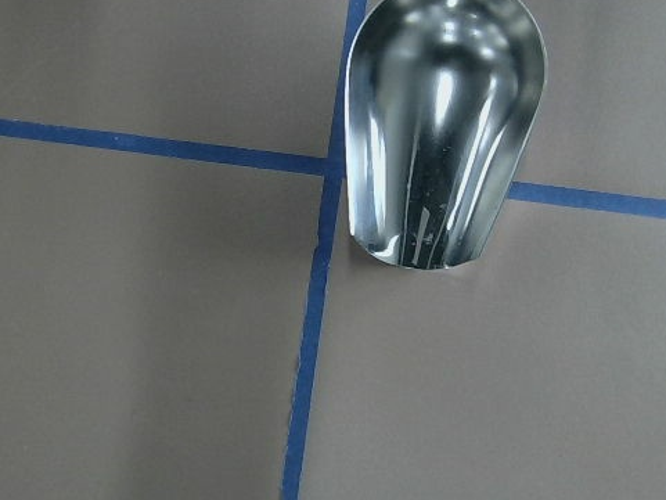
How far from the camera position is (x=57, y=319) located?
0.37 metres

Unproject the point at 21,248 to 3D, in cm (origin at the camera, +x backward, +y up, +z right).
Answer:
(-37.0, 0.1, -18.0)

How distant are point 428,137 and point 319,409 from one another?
158 millimetres

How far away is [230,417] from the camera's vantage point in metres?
0.36

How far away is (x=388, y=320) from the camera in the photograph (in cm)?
35.3

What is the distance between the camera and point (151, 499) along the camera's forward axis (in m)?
0.36

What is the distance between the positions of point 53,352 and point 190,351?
80 millimetres

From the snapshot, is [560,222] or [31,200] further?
[31,200]

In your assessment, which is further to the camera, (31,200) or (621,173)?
(31,200)

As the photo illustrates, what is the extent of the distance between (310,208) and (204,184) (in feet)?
0.20

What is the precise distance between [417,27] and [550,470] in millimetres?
242

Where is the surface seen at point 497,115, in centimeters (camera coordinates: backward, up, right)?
(-31.8, 6.7, 8.2)

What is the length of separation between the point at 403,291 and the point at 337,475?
0.11 meters

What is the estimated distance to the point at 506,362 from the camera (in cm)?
34.8

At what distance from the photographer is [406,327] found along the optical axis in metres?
0.35

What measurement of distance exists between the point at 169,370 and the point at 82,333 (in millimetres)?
55

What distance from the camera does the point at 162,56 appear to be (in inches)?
14.44

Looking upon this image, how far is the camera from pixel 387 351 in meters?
0.35

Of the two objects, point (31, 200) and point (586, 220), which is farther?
point (31, 200)

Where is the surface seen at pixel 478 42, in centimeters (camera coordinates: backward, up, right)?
(-31.4, 10.3, 7.2)

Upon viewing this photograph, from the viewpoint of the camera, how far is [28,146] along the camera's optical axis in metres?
0.37
